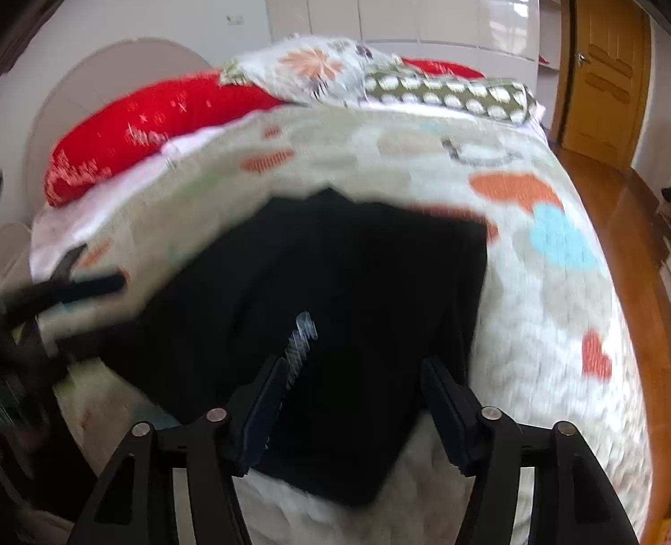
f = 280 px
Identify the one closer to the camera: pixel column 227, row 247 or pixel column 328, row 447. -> pixel column 328, row 447
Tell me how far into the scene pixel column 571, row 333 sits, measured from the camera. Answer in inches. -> 5.5 inches
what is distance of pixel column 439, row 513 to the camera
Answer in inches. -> 3.4 inches
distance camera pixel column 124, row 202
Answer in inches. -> 16.9 inches
